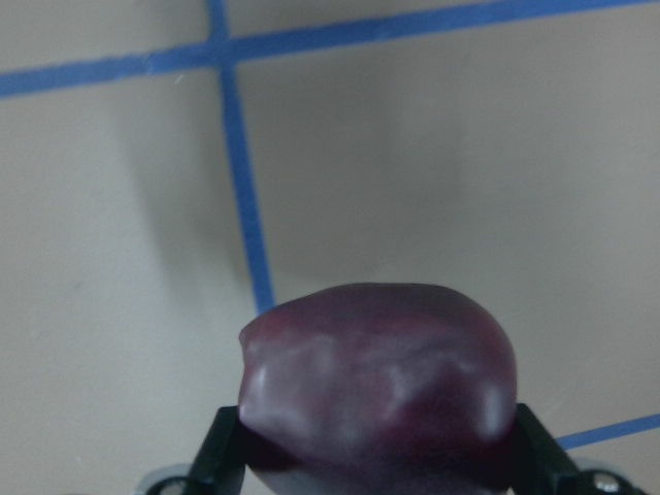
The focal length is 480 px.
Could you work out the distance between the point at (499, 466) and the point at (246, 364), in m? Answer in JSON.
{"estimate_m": 0.078}

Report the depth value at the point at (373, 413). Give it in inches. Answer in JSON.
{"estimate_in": 5.1}

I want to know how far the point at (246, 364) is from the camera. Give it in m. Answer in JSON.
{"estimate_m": 0.145}

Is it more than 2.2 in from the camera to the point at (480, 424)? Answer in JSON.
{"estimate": true}

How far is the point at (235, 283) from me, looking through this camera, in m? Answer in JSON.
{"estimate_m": 0.229}

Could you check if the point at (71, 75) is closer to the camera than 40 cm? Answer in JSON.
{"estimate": true}

